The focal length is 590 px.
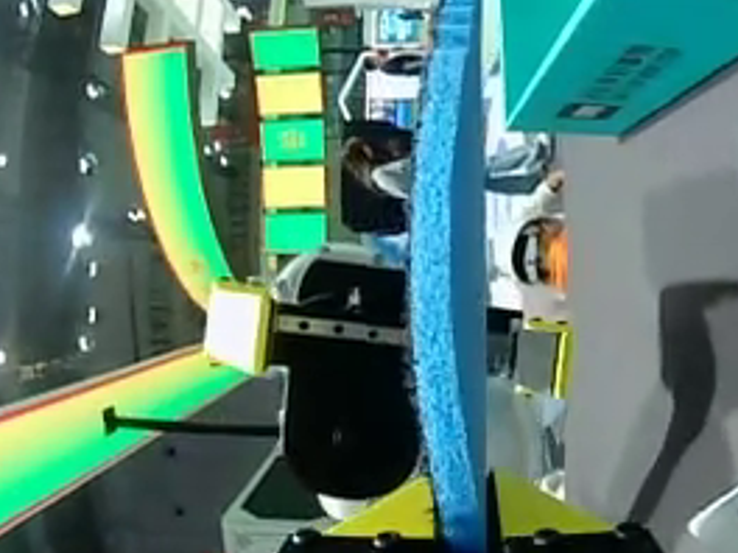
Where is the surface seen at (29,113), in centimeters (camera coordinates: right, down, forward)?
(-384.3, -173.3, 564.4)

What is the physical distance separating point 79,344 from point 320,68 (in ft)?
15.42

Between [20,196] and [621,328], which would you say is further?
[20,196]

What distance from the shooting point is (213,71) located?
7.85 metres

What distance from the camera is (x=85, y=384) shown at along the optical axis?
22.050 feet

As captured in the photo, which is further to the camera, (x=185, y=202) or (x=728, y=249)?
(x=185, y=202)

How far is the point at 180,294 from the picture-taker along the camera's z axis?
28.121 feet

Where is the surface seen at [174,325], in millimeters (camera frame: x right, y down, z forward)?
(-2933, 730, 8571)

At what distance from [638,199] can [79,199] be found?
7.26m

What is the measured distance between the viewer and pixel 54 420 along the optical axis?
233.92 inches

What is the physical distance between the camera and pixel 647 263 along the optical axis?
0.57m

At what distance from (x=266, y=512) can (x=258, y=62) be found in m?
5.65

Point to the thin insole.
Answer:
[448, 261]

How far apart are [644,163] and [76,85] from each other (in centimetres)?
730.6

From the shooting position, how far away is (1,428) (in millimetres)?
5122

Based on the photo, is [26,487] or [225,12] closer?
[26,487]

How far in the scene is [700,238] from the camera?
0.45 m

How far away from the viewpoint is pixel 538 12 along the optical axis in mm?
643
